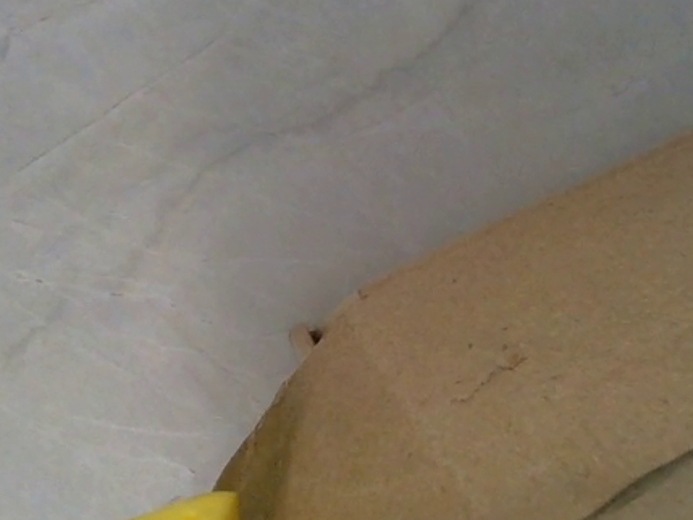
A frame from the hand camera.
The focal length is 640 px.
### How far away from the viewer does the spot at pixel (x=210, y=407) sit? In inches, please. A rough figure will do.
10 in

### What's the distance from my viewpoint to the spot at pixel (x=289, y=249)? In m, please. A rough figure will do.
0.27 m

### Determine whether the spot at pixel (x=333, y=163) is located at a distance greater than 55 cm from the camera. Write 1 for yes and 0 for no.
0

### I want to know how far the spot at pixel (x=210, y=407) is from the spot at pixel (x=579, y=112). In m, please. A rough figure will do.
0.21 m

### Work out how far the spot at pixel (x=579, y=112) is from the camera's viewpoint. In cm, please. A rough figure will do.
29 cm

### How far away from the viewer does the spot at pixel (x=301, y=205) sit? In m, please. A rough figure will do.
0.27 m

